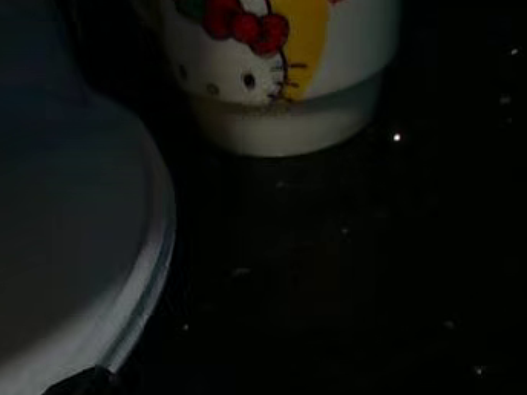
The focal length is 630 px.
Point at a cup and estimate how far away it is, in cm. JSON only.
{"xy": [274, 16], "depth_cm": 18.3}
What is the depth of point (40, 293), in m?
0.139
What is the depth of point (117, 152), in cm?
16.4
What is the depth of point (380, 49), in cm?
20.2
